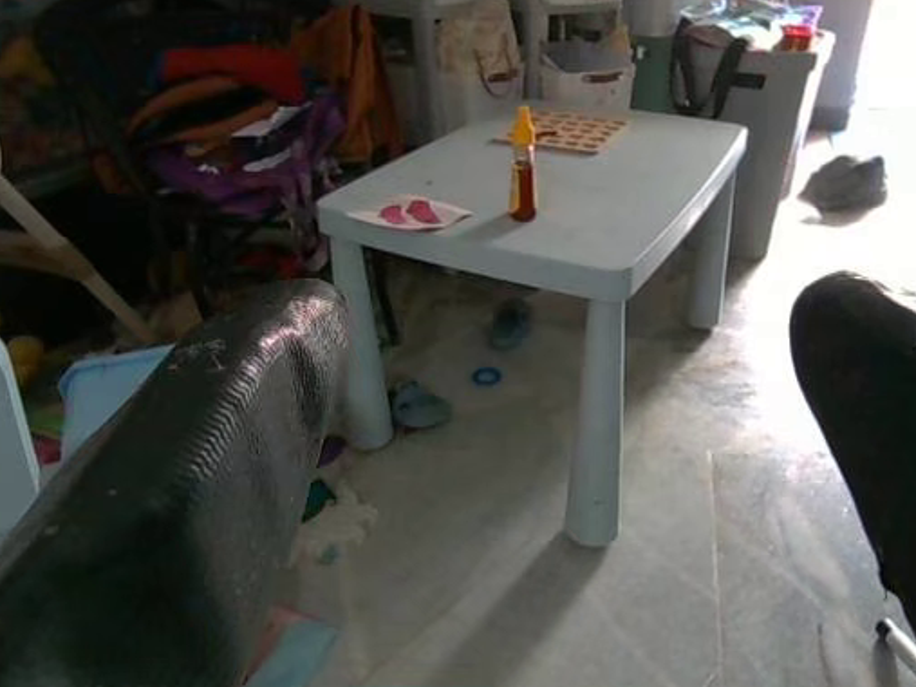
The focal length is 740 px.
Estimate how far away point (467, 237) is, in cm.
97.6
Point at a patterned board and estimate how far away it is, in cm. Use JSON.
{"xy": [564, 131], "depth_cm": 138.4}
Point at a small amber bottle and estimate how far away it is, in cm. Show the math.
Location: (524, 188)
Opposite edges: (523, 107), (523, 221)
Apparent size = 221 - 107 = 114 px
Real size ≈ 15.5 cm
Depth = focal length × real size / apparent size = 740 × 15.5 / 114 = 100.6 cm
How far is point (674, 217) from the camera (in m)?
1.038
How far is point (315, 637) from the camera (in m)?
0.955
